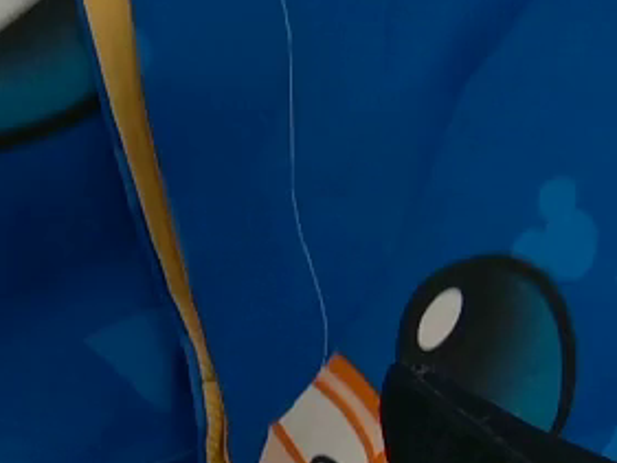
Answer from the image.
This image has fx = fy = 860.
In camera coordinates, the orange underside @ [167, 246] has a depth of 24.9 centimeters.
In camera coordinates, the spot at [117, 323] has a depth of 25.0 centimeters.
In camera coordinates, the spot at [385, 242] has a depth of 28.6 centimeters.
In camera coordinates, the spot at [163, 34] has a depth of 25.0 centimeters.
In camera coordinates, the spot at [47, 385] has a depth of 24.3 centimeters.
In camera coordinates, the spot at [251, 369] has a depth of 26.0 centimeters.
